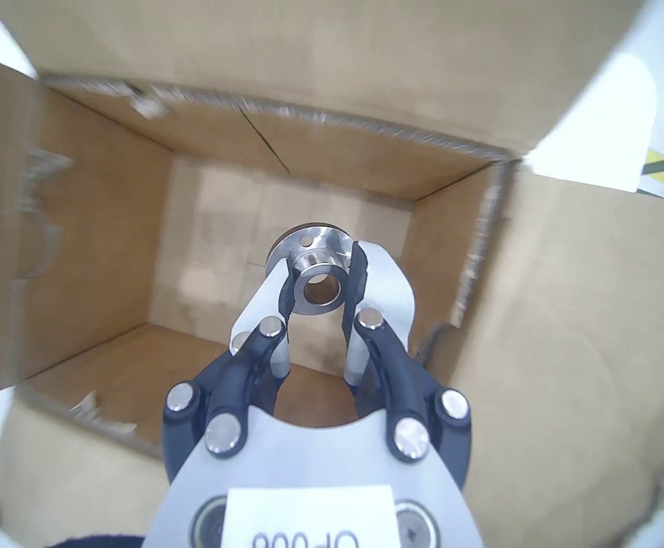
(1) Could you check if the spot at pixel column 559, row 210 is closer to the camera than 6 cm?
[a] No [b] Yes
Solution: a
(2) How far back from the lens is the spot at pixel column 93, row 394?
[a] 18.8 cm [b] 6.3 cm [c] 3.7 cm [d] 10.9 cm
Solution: a
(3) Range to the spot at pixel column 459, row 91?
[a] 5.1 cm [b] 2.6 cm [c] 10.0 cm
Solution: c
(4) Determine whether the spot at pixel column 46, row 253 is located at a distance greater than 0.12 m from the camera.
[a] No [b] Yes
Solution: b
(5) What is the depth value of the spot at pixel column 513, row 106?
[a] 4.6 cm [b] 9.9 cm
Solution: b
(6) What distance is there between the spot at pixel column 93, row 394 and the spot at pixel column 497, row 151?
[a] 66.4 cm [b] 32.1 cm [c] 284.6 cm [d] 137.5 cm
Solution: b
